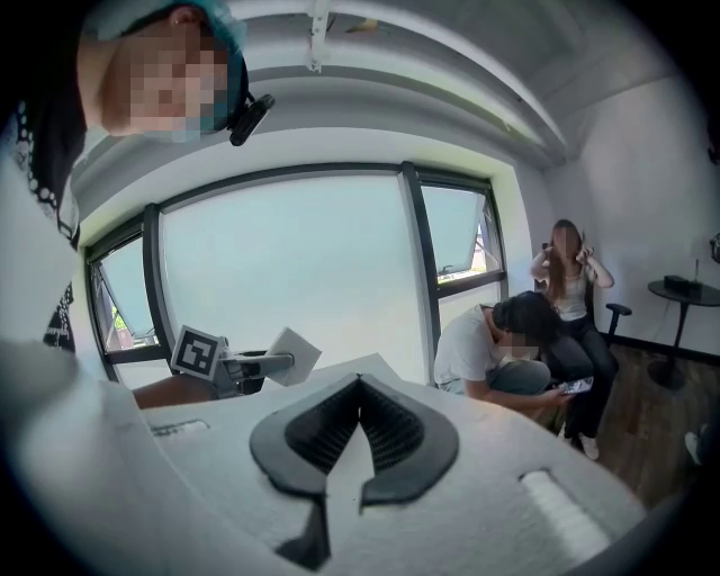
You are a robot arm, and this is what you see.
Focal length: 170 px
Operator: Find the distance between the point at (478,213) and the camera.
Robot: 1.340 m
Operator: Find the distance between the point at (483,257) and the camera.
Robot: 1.453 m
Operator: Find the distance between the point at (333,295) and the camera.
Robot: 0.972 m
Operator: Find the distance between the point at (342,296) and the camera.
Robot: 0.987 m
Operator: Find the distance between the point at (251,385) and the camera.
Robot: 0.258 m
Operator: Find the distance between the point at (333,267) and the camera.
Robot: 0.963 m
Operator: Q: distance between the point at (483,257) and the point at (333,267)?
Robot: 1.457 m
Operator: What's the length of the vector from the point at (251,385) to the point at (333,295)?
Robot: 0.729 m
